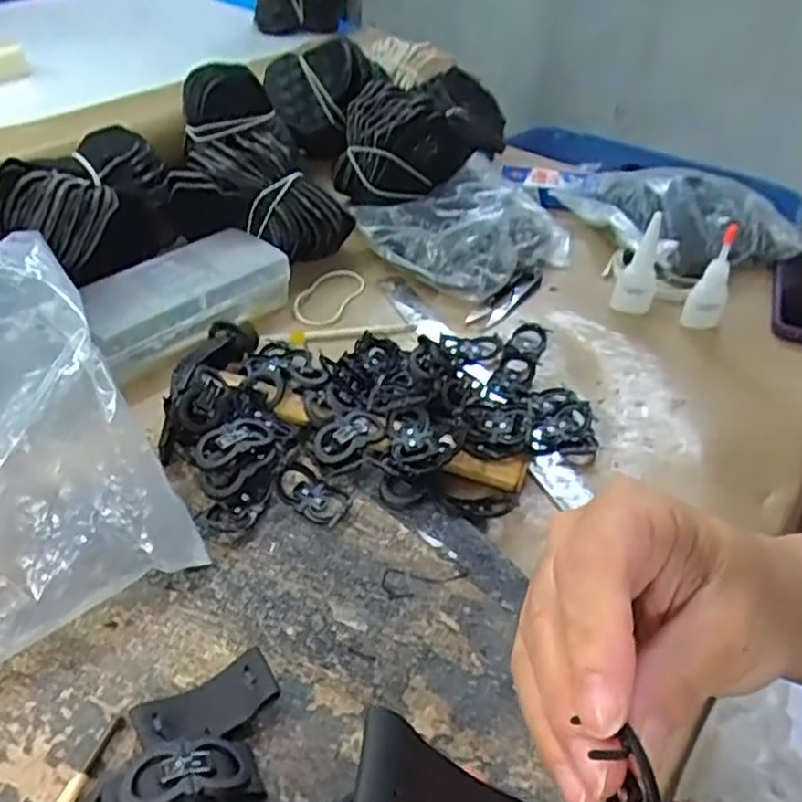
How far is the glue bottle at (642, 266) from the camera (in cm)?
57.8
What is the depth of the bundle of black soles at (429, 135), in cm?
67.2
